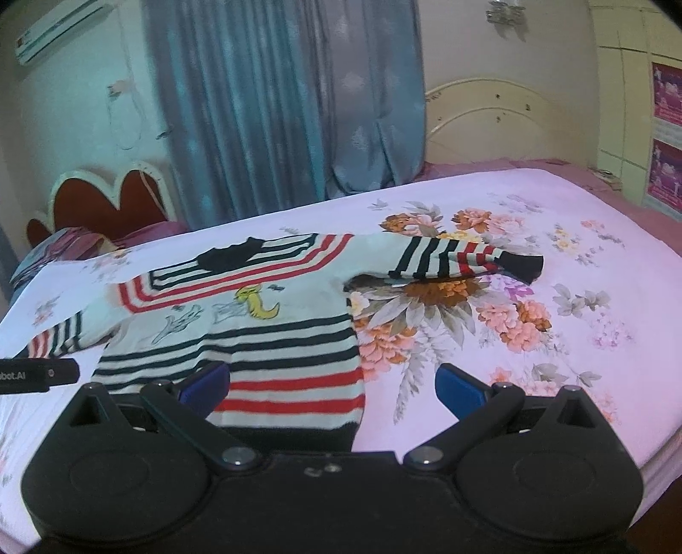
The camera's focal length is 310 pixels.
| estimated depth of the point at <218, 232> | 77 cm |
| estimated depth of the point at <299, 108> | 151 cm |
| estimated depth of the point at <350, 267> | 53 cm |
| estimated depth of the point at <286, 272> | 55 cm |
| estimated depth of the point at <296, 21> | 123 cm |
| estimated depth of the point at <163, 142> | 149 cm |
